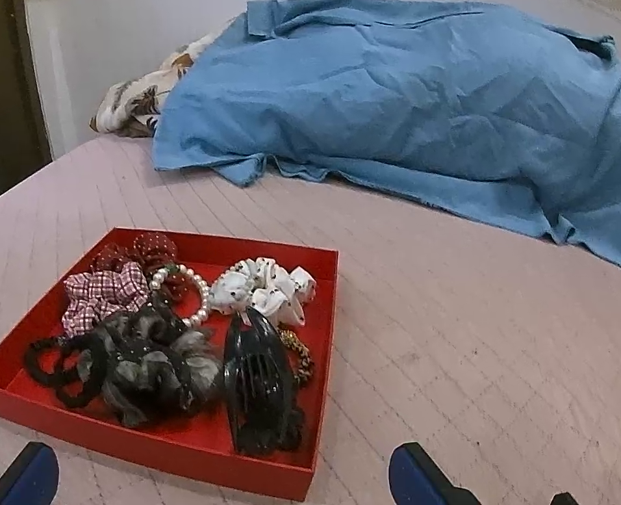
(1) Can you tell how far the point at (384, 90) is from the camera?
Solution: The point at (384, 90) sits about 62.7 cm away.
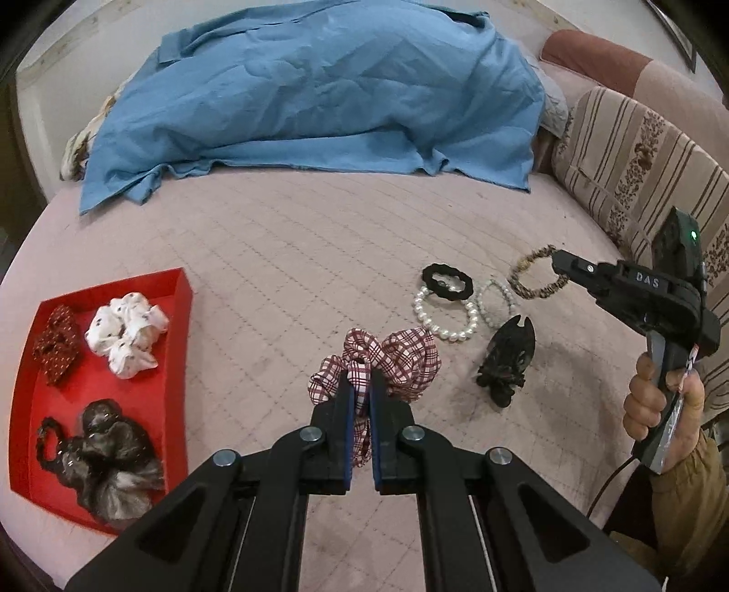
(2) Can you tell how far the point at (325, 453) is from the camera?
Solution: The point at (325, 453) sits about 7.4 cm away.
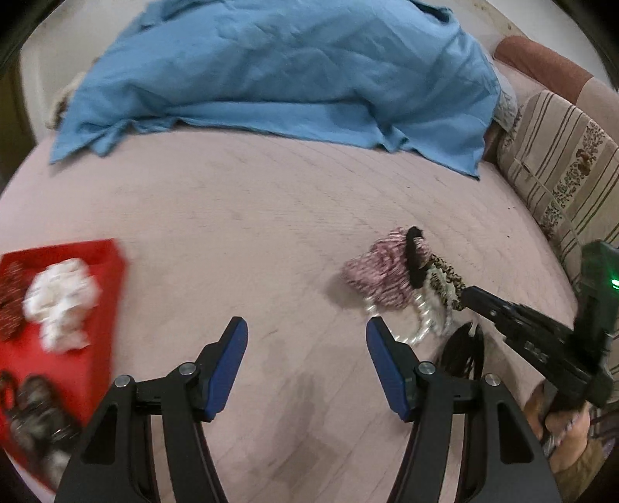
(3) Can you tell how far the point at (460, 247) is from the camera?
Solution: The point at (460, 247) sits about 26.9 cm away.
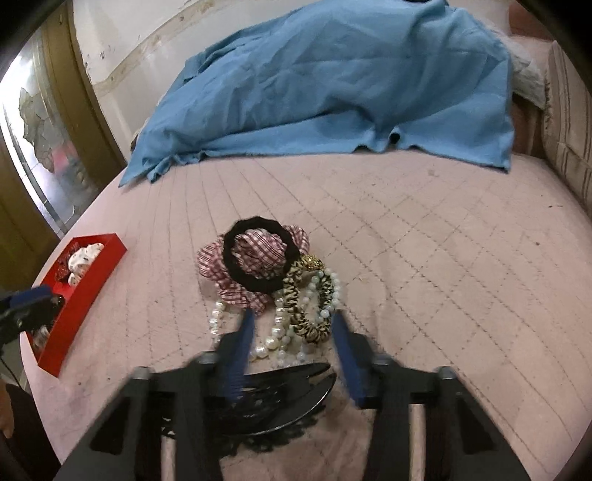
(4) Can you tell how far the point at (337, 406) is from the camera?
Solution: The point at (337, 406) sits about 11.4 cm away.
